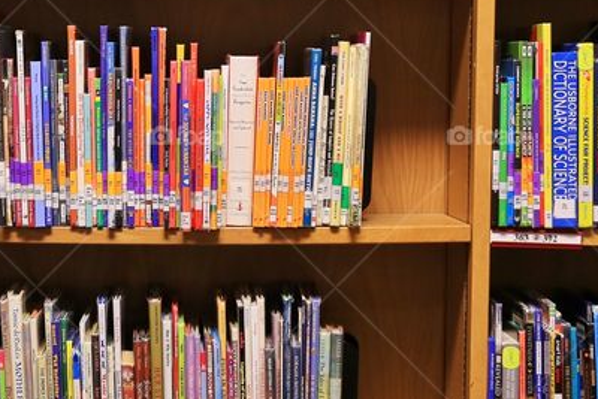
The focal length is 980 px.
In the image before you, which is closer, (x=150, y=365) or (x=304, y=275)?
(x=150, y=365)

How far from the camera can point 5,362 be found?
167 centimetres

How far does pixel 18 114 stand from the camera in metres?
1.63

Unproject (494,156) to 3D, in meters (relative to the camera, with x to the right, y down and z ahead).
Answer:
(0.34, -0.08, 1.78)

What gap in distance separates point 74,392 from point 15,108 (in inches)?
20.0

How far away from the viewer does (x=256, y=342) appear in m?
1.75

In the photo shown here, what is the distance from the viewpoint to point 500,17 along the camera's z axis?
2.03m

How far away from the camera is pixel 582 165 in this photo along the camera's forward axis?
1.80 meters

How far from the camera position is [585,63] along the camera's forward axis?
1781mm

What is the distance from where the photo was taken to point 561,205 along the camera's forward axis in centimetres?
180

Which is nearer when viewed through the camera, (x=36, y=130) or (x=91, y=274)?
(x=36, y=130)

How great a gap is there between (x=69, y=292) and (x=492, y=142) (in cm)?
86

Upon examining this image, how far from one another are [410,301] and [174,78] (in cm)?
73

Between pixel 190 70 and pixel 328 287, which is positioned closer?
pixel 190 70

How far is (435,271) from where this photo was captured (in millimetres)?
2075

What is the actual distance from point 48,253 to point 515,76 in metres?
0.94

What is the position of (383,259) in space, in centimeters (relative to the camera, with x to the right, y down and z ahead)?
(17, 12, 205)

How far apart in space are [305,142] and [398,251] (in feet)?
1.42

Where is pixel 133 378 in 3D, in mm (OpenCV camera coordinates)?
(-291, 316, 1712)

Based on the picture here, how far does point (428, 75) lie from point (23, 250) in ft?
2.92

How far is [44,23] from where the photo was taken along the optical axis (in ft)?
6.17
